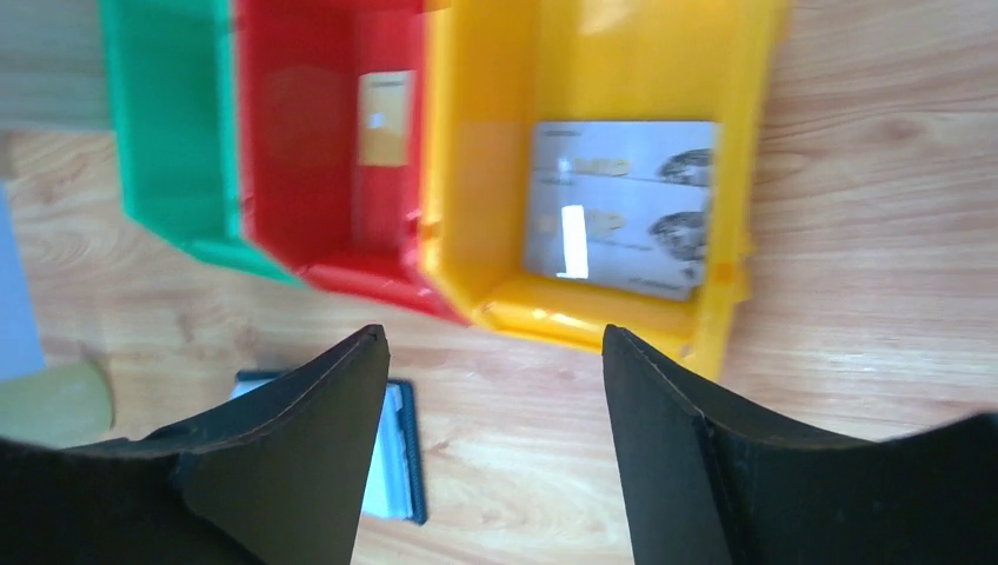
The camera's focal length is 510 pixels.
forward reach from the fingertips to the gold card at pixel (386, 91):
195 mm.
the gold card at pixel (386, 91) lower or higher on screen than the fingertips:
Higher.
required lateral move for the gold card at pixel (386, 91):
Left.
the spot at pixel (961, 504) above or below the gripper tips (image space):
Below.
